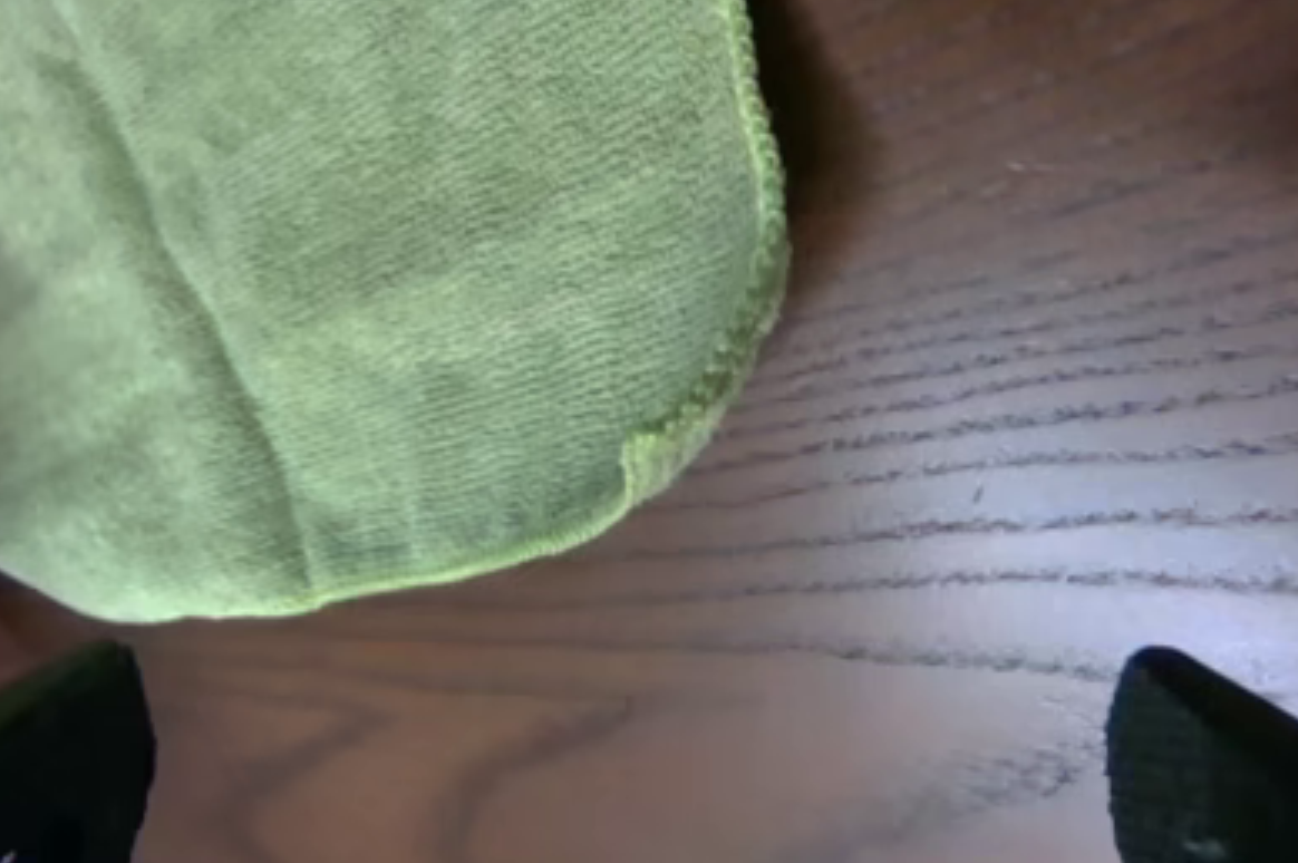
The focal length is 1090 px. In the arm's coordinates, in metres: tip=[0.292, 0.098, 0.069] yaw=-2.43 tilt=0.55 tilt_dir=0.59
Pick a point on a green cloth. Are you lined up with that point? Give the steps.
Green cloth: pixel (235, 18)
Spot straight below the gripper: (909, 398)
Gap right in the image ≈ -0.135 m
Gap up in the image ≈ 0.048 m
Image right, in the arm's axes = (cos(yaw), sin(yaw)) = (cos(-2.43), sin(-2.43)) = (-0.757, -0.653)
Image up, in the arm's axes = (-sin(yaw), cos(yaw)) = (0.653, -0.757)
Move = gap right × image right + gap up × image up = -0.135 × (-0.757, -0.653) + 0.048 × (0.653, -0.757) = (0.134, 0.052) m
Goal = tip + move = (0.292, 0.098) + (0.134, 0.052) = (0.426, 0.150) m
Length of the move = √(0.134² + 0.052²) = 0.144 m
Lined up (within 0.02 m)? 0.144 ≥ 0.02, so no
